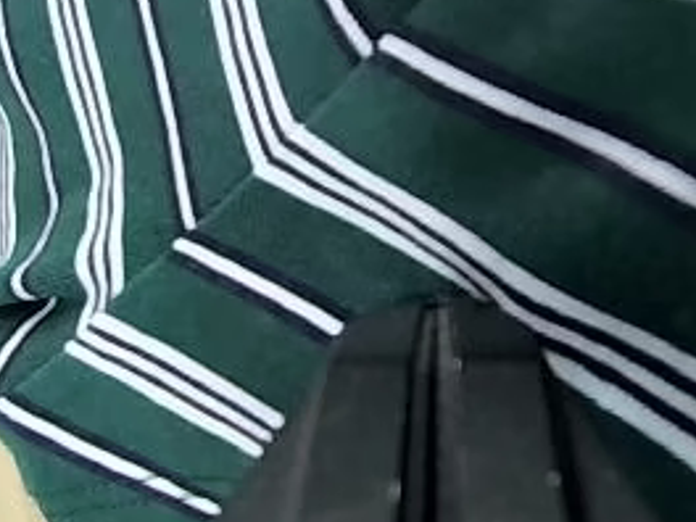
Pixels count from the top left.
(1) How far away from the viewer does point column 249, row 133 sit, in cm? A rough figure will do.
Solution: 12 centimetres.
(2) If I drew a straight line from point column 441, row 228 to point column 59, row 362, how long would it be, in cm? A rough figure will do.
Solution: 8 centimetres.
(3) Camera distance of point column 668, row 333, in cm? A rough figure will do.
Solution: 8 centimetres.
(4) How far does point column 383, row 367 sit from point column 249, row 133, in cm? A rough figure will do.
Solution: 5 centimetres.
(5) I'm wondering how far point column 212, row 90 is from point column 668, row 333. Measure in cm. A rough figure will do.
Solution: 7 centimetres.
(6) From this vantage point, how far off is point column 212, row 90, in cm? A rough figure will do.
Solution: 12 centimetres.
